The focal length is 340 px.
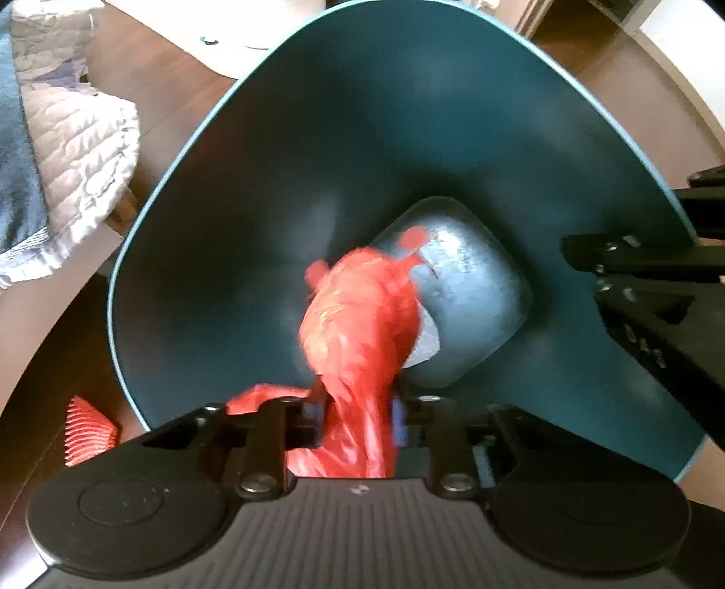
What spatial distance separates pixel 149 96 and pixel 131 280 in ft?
1.747

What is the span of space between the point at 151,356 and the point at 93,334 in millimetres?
331

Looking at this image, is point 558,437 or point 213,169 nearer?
point 558,437

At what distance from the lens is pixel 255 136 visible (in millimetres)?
123

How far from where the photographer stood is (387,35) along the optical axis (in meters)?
0.095

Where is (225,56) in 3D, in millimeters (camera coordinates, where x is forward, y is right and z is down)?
(439, -237, -434)

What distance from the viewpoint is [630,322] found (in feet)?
0.216

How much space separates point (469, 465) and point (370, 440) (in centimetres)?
5.3

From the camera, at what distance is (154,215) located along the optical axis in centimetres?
11.7

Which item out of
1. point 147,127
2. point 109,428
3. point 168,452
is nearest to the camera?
point 168,452

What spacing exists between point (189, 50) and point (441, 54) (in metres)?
0.632

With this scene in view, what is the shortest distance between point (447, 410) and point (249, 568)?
0.230 ft

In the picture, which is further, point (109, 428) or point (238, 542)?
point (109, 428)

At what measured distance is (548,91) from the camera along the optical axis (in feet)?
0.255

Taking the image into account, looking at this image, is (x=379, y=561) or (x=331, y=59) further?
(x=331, y=59)

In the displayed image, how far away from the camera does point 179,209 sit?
125 mm

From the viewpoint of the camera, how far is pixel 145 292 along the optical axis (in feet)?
0.461

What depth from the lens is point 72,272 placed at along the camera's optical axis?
196 millimetres

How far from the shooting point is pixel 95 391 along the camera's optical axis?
13.45 inches

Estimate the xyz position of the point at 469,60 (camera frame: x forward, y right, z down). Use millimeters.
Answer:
(93, 39, -87)

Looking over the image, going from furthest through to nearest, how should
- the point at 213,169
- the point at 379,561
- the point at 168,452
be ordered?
the point at 213,169 → the point at 168,452 → the point at 379,561

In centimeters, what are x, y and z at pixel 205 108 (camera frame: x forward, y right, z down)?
(43.1, -24.8, -31.2)

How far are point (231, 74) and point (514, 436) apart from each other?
611mm
